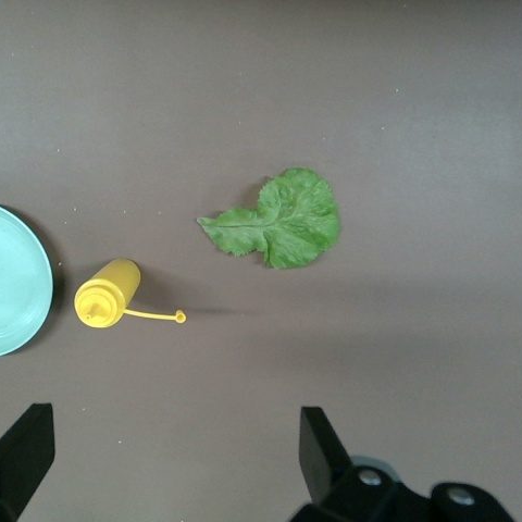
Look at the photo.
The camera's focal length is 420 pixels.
How far is the yellow mustard bottle seen at (108, 294) in front of your fingers, counting only the direction they point?
1) 107 millimetres
2) 225 millimetres
3) 24 millimetres
4) 51 millimetres
Answer:
2
Horizontal alignment with the yellow mustard bottle seen at (108, 294) requires moving which way, left or right?
1) right
2) left
Answer:
2
